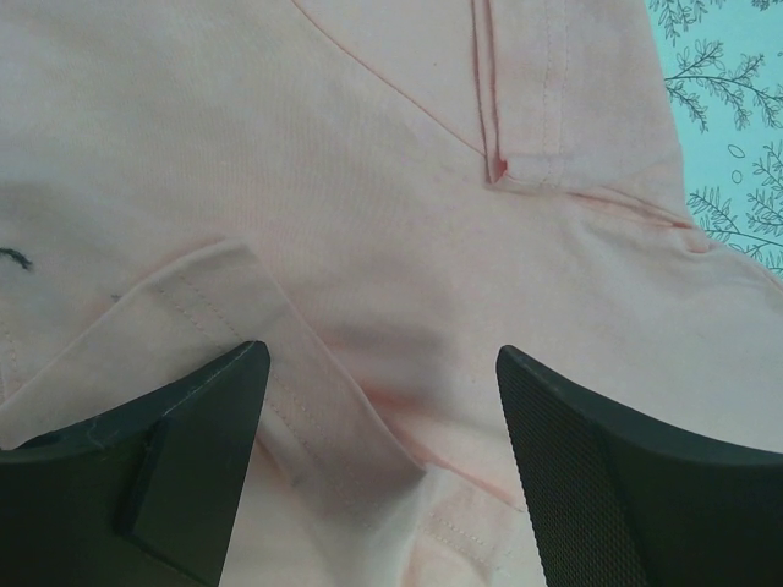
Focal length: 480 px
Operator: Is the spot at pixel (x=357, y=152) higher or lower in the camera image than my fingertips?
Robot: Higher.
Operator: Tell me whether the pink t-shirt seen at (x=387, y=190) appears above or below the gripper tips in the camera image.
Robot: Above.
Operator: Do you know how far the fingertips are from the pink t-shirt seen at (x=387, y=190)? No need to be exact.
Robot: 6 centimetres.
